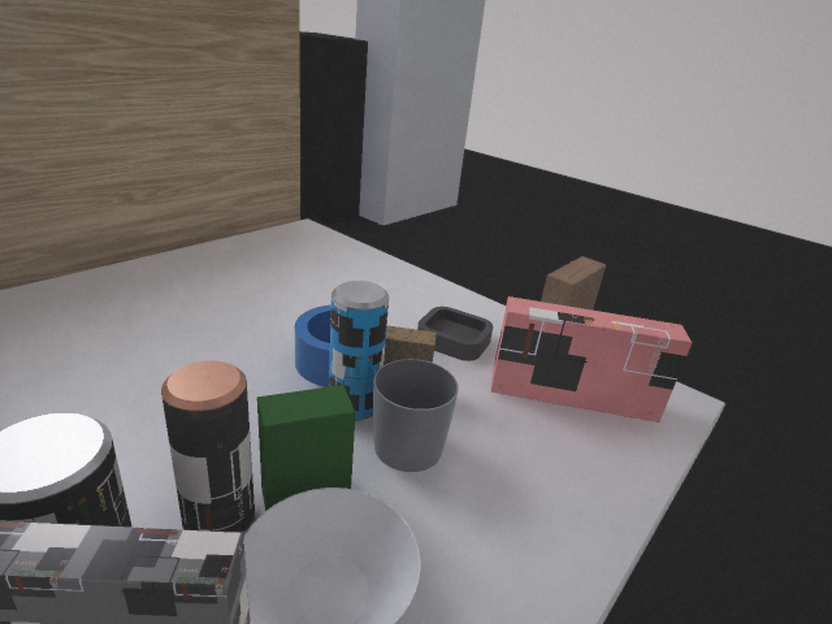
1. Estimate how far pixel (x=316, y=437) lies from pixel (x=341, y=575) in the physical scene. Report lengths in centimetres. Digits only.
9.8
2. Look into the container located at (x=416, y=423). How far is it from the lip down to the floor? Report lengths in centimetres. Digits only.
6.6
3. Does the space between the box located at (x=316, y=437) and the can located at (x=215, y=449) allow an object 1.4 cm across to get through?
no
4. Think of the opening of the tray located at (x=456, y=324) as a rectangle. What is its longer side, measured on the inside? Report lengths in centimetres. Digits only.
6.8
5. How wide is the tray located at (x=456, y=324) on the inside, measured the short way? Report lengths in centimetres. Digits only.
5.9
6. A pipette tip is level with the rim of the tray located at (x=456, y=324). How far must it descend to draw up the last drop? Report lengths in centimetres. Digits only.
1.5
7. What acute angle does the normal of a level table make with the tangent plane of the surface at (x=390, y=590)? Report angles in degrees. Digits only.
41
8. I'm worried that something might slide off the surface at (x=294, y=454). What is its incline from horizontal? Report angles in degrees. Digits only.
90
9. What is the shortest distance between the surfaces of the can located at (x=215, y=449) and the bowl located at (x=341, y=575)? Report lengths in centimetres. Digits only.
2.3
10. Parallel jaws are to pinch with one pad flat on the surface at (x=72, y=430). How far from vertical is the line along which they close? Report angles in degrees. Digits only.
0
